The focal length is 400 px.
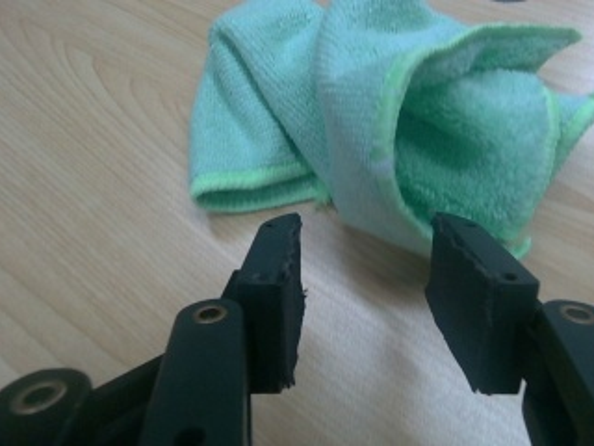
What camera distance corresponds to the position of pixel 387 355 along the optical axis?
0.139 metres

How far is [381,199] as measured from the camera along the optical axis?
0.304ft

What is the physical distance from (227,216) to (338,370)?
0.251 feet

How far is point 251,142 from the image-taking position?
0.165m

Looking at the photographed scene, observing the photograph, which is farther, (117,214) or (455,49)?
(117,214)

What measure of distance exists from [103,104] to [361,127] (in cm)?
16.1

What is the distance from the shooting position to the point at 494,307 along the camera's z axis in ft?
0.220

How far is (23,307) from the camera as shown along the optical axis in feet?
0.529

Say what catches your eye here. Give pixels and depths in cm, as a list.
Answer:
- cloth [422,119]: 14.7 cm

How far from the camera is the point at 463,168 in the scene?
0.458 ft

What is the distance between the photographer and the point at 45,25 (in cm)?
24.4

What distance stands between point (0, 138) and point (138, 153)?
2.72 inches

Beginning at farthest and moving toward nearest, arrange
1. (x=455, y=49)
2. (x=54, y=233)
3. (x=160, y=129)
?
(x=160, y=129) > (x=54, y=233) > (x=455, y=49)

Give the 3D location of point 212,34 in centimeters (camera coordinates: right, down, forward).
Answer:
(-3.5, -7.9, 17.2)

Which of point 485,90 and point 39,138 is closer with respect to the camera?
point 485,90

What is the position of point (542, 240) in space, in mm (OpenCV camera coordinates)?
(98, 7, 153)

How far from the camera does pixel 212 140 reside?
0.552 feet

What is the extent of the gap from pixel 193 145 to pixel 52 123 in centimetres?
8.5
